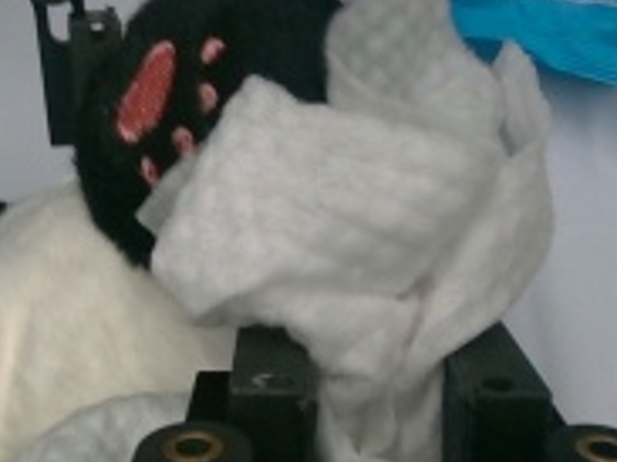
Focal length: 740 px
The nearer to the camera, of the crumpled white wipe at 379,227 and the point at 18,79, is the crumpled white wipe at 379,227.
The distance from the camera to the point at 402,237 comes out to 9 centimetres.
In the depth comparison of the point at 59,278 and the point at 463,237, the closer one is the point at 463,237.
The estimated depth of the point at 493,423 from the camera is 7 centimetres.
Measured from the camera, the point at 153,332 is 11 centimetres away.
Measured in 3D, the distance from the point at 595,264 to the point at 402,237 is 20 centimetres.
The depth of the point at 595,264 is 27 centimetres.
